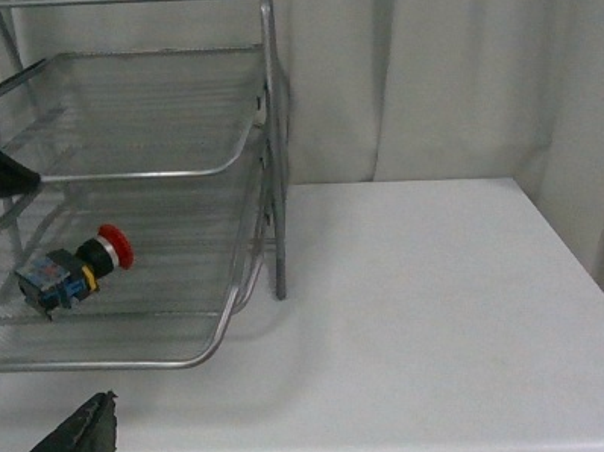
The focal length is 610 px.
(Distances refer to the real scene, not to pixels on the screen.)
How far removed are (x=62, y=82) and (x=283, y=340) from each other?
0.392m

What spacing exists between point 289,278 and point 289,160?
0.218 metres

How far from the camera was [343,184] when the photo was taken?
812 millimetres

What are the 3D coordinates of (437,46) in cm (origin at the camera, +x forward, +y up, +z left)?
(70.6, 20.5, -15.5)

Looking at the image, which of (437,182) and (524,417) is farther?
(437,182)

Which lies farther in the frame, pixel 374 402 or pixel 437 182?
pixel 437 182

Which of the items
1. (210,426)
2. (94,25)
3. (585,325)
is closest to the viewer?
(210,426)

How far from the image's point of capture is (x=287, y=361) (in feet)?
1.660

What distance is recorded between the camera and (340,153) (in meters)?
0.783

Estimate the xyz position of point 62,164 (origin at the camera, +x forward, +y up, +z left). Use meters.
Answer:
(0.725, 0.074, 0.288)

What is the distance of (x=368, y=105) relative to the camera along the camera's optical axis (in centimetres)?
75.2

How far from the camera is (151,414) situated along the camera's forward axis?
17.88 inches

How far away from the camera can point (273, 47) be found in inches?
21.77

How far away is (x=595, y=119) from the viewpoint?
701 millimetres

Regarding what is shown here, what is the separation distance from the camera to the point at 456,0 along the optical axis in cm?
68.1

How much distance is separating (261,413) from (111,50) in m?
0.433

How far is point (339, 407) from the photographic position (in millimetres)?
458

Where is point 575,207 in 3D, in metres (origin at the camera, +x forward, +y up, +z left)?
(0.760, 0.023, -0.341)

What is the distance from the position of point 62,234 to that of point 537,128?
59.8cm

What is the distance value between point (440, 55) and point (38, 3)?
43.8 cm

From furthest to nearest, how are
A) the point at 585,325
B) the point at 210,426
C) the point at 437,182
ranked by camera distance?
the point at 437,182
the point at 585,325
the point at 210,426

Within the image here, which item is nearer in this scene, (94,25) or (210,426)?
(210,426)

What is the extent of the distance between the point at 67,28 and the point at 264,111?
0.890 feet
